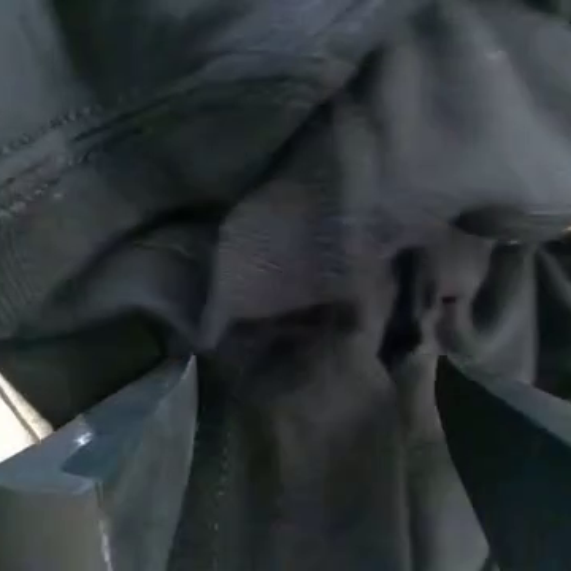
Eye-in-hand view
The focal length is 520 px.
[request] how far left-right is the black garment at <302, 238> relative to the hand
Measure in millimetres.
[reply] That's 7mm to the left.
